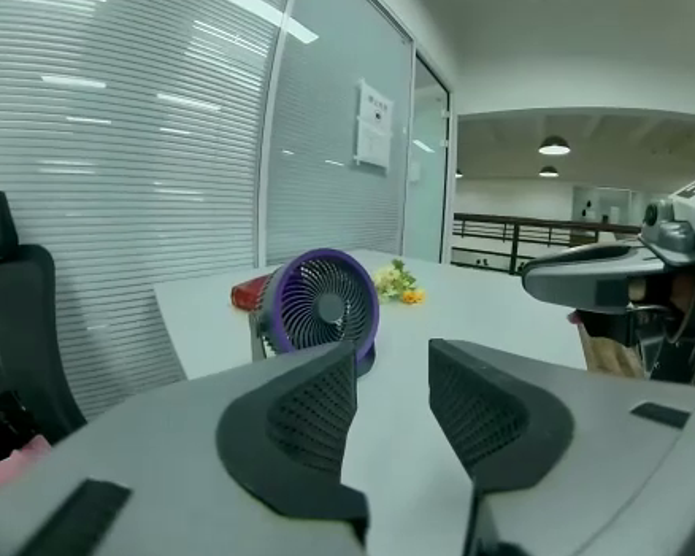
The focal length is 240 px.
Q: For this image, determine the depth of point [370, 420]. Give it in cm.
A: 28.6 cm.
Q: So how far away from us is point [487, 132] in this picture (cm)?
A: 317.6 cm.
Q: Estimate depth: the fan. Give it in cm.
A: 30.0 cm.
